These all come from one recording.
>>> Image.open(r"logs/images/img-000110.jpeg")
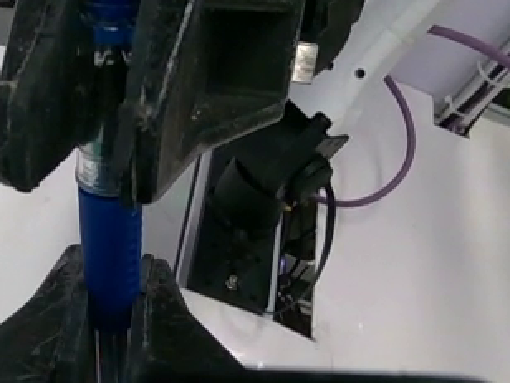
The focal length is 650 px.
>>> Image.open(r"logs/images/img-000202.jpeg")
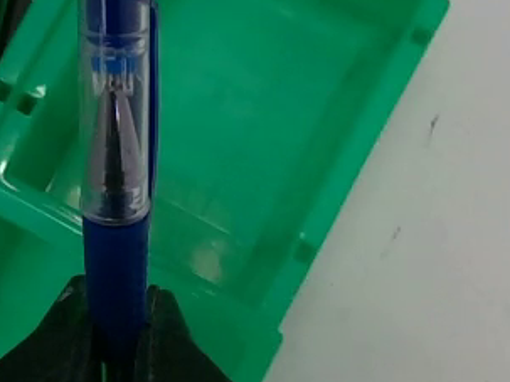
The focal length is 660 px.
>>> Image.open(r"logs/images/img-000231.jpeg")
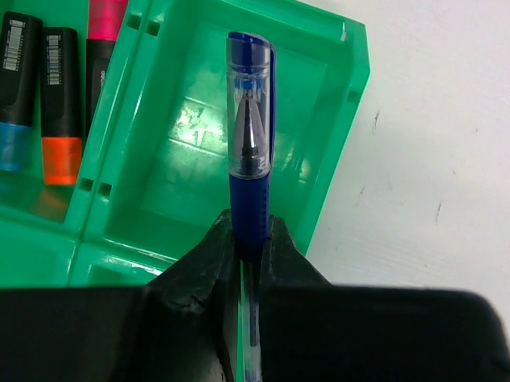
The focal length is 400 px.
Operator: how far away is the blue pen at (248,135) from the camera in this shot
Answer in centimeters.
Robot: 9.5 cm
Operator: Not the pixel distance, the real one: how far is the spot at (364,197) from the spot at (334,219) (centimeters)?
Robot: 2.8 cm
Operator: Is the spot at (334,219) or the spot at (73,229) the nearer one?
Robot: The spot at (73,229)
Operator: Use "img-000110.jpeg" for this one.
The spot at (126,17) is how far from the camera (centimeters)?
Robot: 8.9 cm
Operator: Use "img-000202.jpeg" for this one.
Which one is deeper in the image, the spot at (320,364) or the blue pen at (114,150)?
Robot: The spot at (320,364)
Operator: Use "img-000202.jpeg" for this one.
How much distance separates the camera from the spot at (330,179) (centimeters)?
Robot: 23.8 cm
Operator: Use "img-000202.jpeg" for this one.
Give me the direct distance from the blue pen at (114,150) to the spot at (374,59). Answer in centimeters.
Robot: 20.7 cm
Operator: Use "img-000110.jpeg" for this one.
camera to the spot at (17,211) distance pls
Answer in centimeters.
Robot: 51.1 cm
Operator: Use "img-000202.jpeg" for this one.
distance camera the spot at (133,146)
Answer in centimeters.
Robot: 9.5 cm
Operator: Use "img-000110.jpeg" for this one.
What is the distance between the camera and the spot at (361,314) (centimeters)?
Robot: 60.3 cm
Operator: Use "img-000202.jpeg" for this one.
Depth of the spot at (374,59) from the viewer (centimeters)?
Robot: 28.4 cm
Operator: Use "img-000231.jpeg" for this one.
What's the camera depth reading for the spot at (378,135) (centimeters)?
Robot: 29.2 cm
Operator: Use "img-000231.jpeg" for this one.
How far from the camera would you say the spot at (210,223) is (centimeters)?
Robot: 29.4 cm
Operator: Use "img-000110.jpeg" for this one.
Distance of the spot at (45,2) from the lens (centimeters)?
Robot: 8.3 cm
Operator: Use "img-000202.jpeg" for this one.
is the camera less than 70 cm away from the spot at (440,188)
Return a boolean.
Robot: True
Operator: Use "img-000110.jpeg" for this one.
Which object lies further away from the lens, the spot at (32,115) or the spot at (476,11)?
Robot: The spot at (476,11)
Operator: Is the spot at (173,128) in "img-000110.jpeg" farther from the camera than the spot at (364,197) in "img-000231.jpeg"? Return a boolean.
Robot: False
